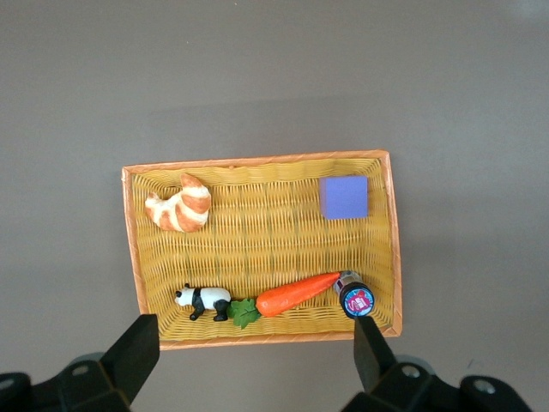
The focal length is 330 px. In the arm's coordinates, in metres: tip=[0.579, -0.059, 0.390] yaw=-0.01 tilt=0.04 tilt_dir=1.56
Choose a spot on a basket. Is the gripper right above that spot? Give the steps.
Basket: pixel (266, 238)
Where the gripper would land: (271, 235)
Gap right in the picture ≈ -0.009 m
Gap up in the picture ≈ -0.004 m
Picture right, in the arm's axes = (cos(yaw), sin(yaw)) = (cos(-0.01), sin(-0.01)) = (1.000, -0.010)
Picture up, in the arm's axes = (-sin(yaw), cos(yaw)) = (0.010, 1.000)
Move = gap right * picture right + gap up * picture up = -0.009 * (1.000, -0.010) + (-0.004) * (0.010, 1.000) = (-0.009, -0.004) m
New position = tip + move = (0.579, -0.059) + (-0.009, -0.004) = (0.570, -0.063) m
Length of the move = sqrt((-0.009)^2 + (-0.004)^2) = 0.010 m
Lined up (within 0.02 m)? 0.010 < 0.02, so yes
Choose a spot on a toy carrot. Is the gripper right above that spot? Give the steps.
Toy carrot: pixel (279, 299)
Where the gripper would land: (271, 235)
Gap right in the picture ≈ 0.011 m
Gap up in the picture ≈ -0.100 m
Picture right, in the arm's axes = (cos(yaw), sin(yaw)) = (cos(-0.01), sin(-0.01)) = (1.000, -0.010)
Picture up, in the arm's axes = (-sin(yaw), cos(yaw)) = (0.010, 1.000)
Move = gap right * picture right + gap up * picture up = 0.011 * (1.000, -0.010) + (-0.100) * (0.010, 1.000) = (0.010, -0.100) m
New position = tip + move = (0.579, -0.059) + (0.010, -0.100) = (0.589, -0.159) m
Length of the move = sqrt(0.010^2 + (-0.100)^2) = 0.100 m
Lined up (within 0.02 m)? 0.100 >= 0.02, so no
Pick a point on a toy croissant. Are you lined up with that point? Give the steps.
Toy croissant: pixel (182, 214)
Where the gripper would land: (271, 235)
Gap right in the picture ≈ -0.133 m
Gap up in the picture ≈ 0.041 m
Picture right, in the arm's axes = (cos(yaw), sin(yaw)) = (cos(-0.01), sin(-0.01)) = (1.000, -0.010)
Picture up, in the arm's axes = (-sin(yaw), cos(yaw)) = (0.010, 1.000)
Move = gap right * picture right + gap up * picture up = -0.133 * (1.000, -0.010) + 0.041 * (0.010, 1.000) = (-0.133, 0.042) m
New position = tip + move = (0.579, -0.059) + (-0.133, 0.042) = (0.446, -0.017) m
Length of the move = sqrt((-0.133)^2 + 0.042^2) = 0.139 m
Lined up (within 0.02 m)? 0.139 >= 0.02, so no
